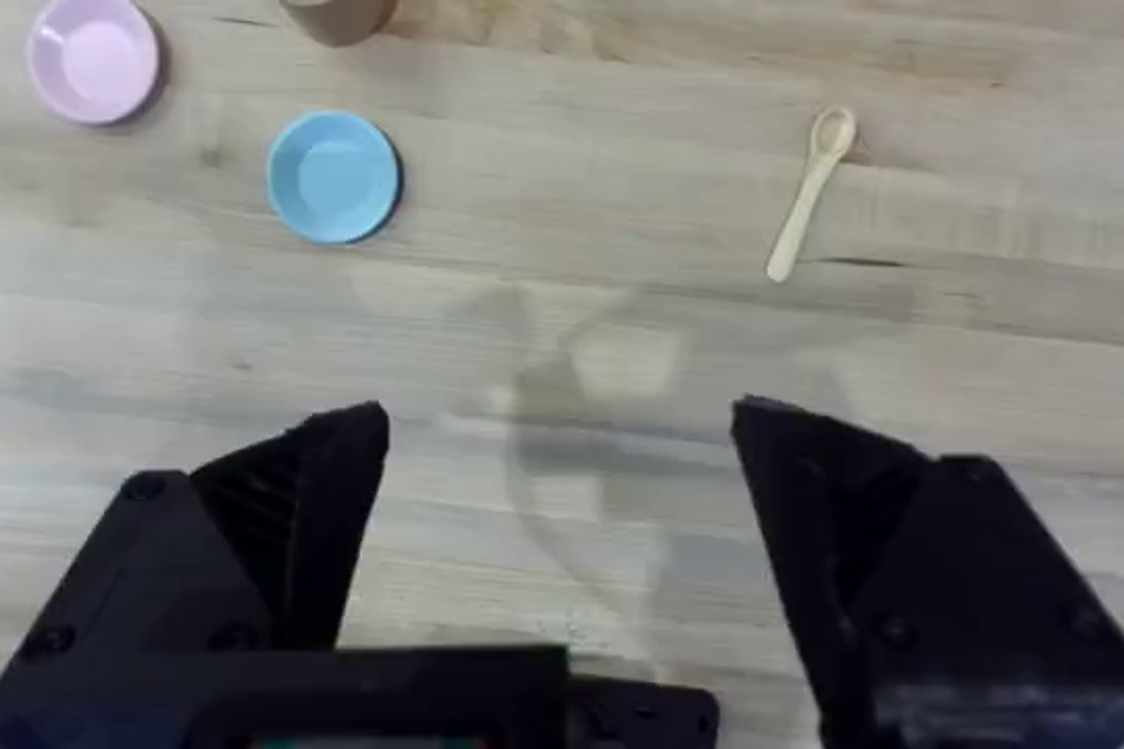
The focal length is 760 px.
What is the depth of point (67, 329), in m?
0.47
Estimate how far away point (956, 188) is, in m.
0.46
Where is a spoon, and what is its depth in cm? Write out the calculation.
Position in the image: (810, 192)
Endpoints: (766, 272), (846, 106)
Apparent size = √((846 − 766)² + (272 − 106)²) = 184 px
True size ≈ 11.1 cm
Distance from the camera = focal length × true size / apparent size = 760 × 11.1 / 184 = 45.8 cm
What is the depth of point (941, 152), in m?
0.46
